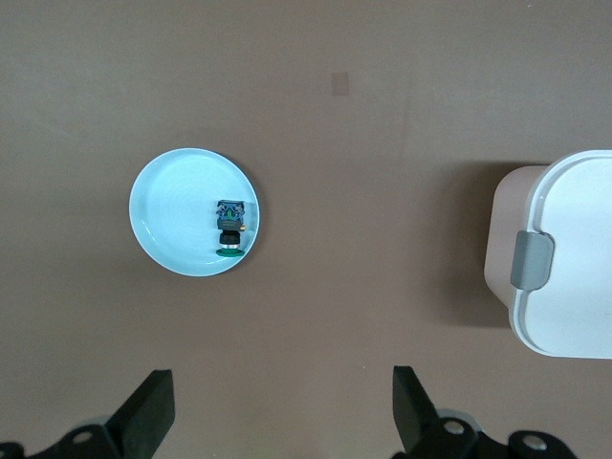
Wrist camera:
By how much, and which way, is the blue plate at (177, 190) off to the side of the gripper? Give it in cm. 17.9 centimetres left
Vertical misalignment, gripper frame, to the blue plate: how much and which way? Give it in cm. 9.1 centimetres up
How far away does the blue plate sit from the point where this was shot? Give it in cm. roughly 52.9 centimetres
